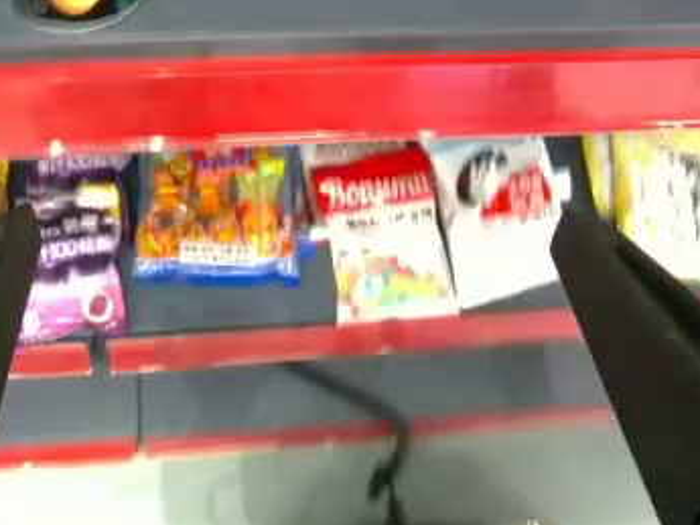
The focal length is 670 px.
Of the two, the point at x=404, y=15 and the purple bag @ x=67, y=260, the farther is the purple bag @ x=67, y=260.
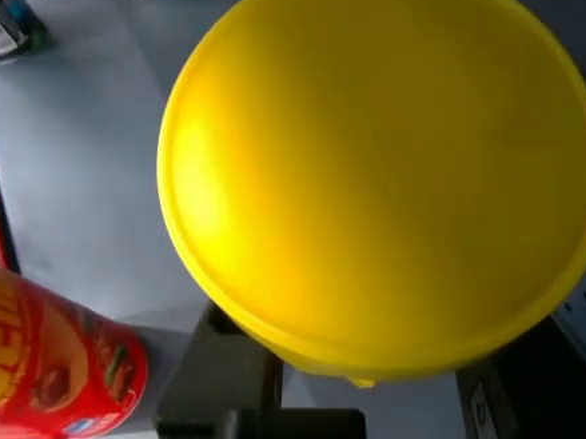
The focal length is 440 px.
Of the two, the point at x=76, y=38 and the point at x=581, y=58, the farther is the point at x=76, y=38.
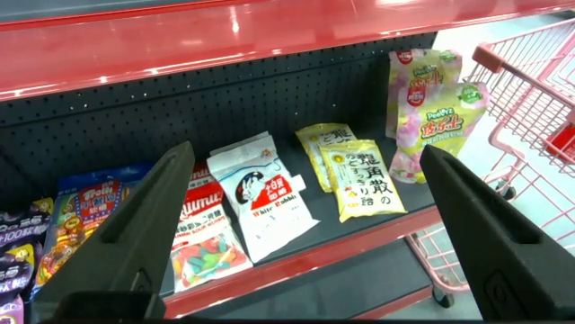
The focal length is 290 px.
Of the two, the snack bags @ x=269, y=202 and the point at x=443, y=266, the farther is the point at x=443, y=266.
